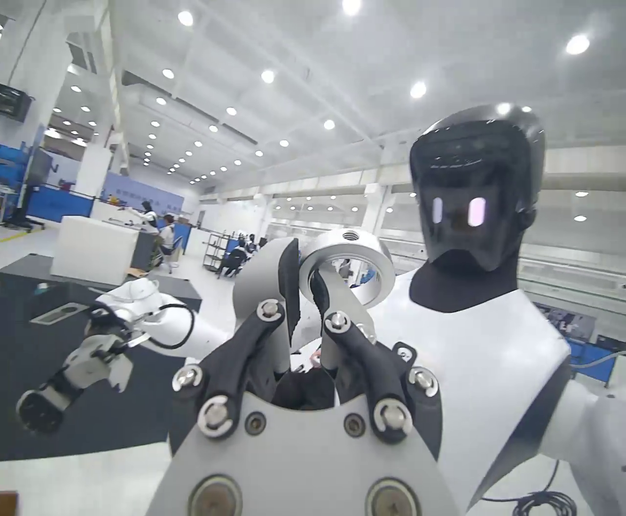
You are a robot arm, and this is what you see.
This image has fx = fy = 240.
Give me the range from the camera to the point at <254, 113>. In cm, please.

Somewhere near 568.0 centimetres.

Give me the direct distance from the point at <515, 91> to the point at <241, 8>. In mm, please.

I'd say 4279 millimetres.

